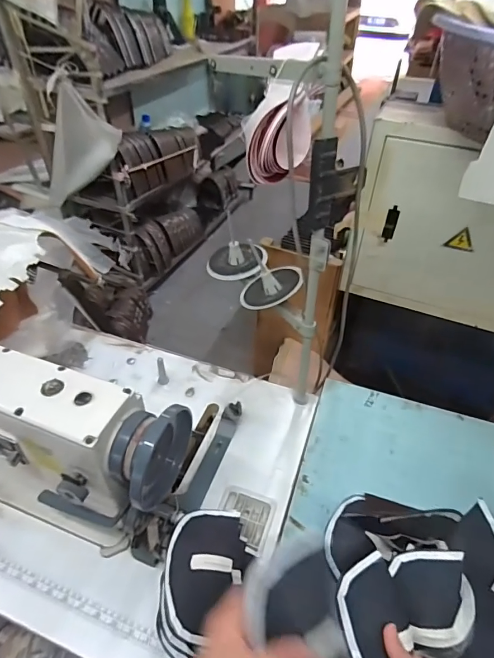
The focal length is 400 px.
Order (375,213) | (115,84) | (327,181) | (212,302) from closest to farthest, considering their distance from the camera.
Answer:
(327,181) → (375,213) → (115,84) → (212,302)

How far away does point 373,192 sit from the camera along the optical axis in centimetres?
79.9

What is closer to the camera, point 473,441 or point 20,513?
point 20,513

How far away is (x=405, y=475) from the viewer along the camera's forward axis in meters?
0.70

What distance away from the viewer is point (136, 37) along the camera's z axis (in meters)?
1.60

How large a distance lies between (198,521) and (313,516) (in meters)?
0.20

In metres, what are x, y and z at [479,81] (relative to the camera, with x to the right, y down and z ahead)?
(0.321, -0.342, 0.552)

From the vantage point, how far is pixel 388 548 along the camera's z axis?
21.86 inches

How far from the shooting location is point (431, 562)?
1.565 feet

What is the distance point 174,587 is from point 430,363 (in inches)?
41.19

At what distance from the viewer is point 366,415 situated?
2.572 feet

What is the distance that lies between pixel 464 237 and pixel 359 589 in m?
0.64

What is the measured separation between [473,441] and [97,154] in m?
1.49

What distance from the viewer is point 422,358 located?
127.4 centimetres

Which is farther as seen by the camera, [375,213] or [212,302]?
[212,302]

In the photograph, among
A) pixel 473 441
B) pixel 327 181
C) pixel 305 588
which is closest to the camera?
pixel 305 588

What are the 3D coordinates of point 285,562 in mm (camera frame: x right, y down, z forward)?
(35, 215, 367)

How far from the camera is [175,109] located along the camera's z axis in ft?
8.06

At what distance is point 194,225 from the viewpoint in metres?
2.20

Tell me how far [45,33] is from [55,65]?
0.302ft

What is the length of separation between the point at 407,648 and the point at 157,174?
182.9cm

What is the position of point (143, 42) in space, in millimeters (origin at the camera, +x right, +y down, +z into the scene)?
(-426, -1176, 1641)

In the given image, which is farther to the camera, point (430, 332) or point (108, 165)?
point (108, 165)
